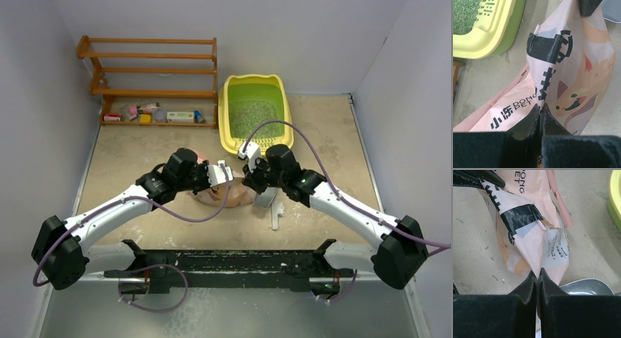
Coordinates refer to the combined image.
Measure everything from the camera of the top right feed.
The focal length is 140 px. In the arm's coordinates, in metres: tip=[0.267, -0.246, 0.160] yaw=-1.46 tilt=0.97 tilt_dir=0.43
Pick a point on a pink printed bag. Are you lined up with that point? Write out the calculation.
Pink printed bag: pixel (576, 63)
Where the gripper would land if it went straight down: (573, 100)
Gap right in the image ≈ 0.038 m
Gap up in the image ≈ 0.042 m
Image right, in the arm's axes = (cos(yaw), sin(yaw)) = (cos(-1.46), sin(-1.46)) = (0.111, -0.994)
Image up, in the arm's axes = (-sin(yaw), cos(yaw)) = (0.994, 0.111)
Move = gap right × image right + gap up × image up = 0.038 × (0.111, -0.994) + 0.042 × (0.994, 0.111) = (0.046, -0.033) m
Goal = tip + move = (0.267, -0.246) + (0.046, -0.033) = (0.313, -0.279) m
Distance to move = √(0.046² + (-0.033)²) = 0.057 m
Lined up (within 0.02 m)? 0.057 ≥ 0.02, so no
